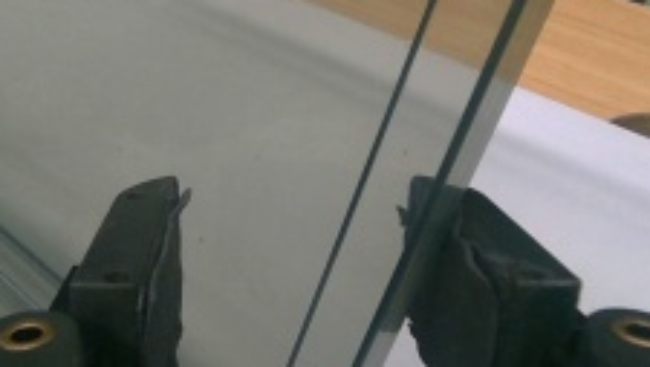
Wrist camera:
Along the camera's viewing axis, pixel column 544, row 117 is 22 centimetres out.
The estimated depth of pixel column 622, row 105 from the camera is 25 centimetres.
Pixel column 518, row 117 appears at a camera distance of 22 centimetres.
The range from the camera to pixel column 533, row 88 is 26 centimetres.
Compared with pixel column 105, row 249, pixel column 579, row 235 is farther from the lens by 12 centimetres.
The range from the camera to pixel column 82, row 351 is 6 centimetres.
The segment joining pixel column 544, row 117 and pixel column 533, row 88 has a length of 4 centimetres.
